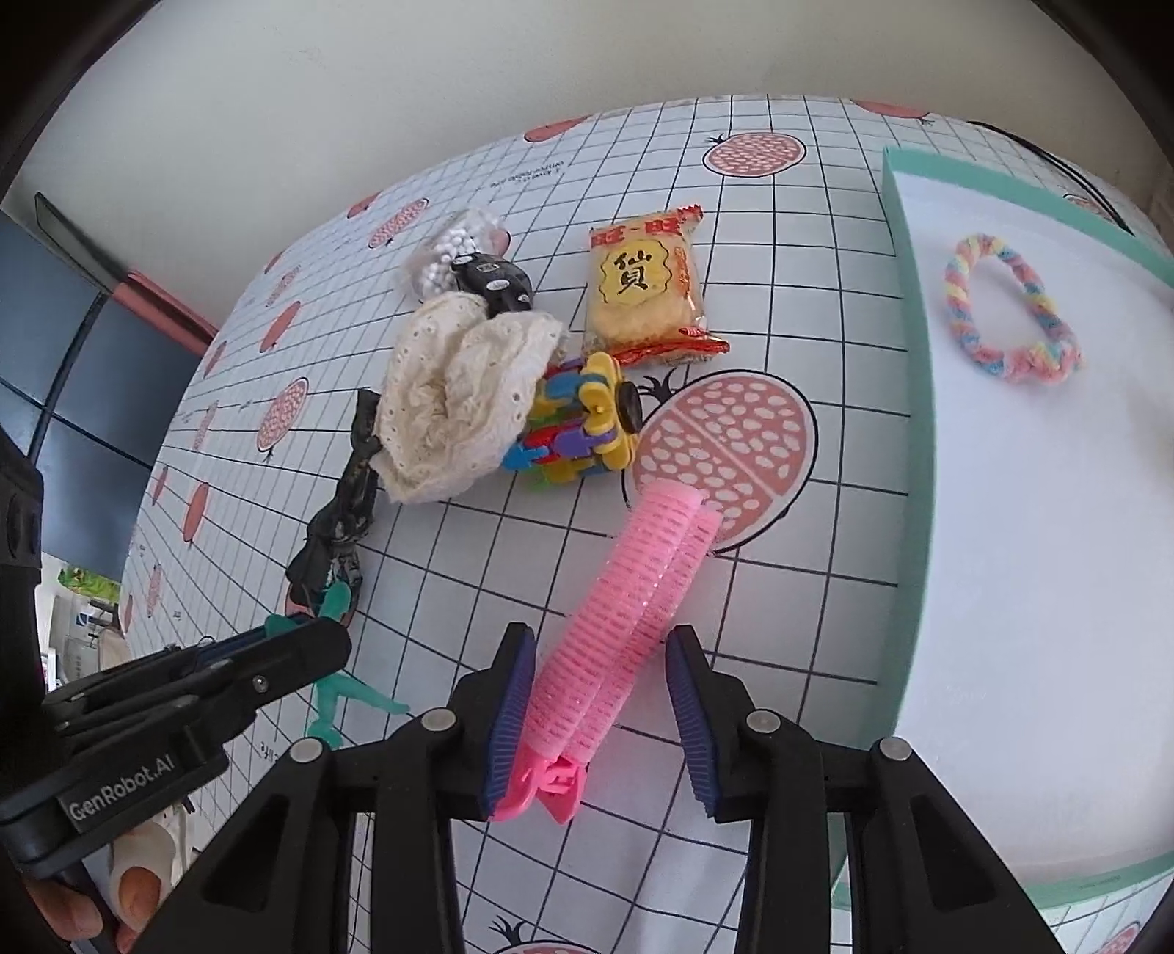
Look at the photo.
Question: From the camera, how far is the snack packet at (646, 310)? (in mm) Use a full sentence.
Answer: Relative to the camera, the snack packet at (646, 310) sits at a depth of 145 mm.

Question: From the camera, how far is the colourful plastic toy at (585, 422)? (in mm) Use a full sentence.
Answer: Relative to the camera, the colourful plastic toy at (585, 422) sits at a depth of 132 mm.

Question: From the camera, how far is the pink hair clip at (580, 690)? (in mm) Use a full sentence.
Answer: Relative to the camera, the pink hair clip at (580, 690) sits at a depth of 112 mm.

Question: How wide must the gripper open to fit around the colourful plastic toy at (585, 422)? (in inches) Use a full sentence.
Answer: The width of the colourful plastic toy at (585, 422) is 1.4 in.

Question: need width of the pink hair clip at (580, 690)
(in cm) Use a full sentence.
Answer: The breadth of the pink hair clip at (580, 690) is about 2.2 cm.

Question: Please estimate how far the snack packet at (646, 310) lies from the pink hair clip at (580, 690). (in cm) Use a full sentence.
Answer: The segment joining the snack packet at (646, 310) and the pink hair clip at (580, 690) has a length of 12.4 cm.

